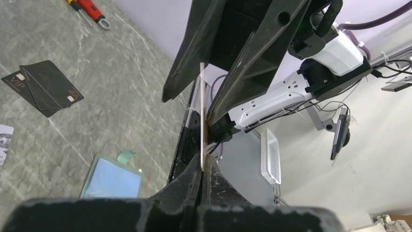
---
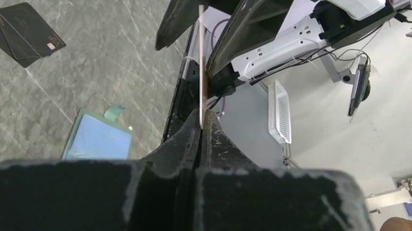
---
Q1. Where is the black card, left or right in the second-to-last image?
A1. left

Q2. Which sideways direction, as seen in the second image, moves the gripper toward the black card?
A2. left

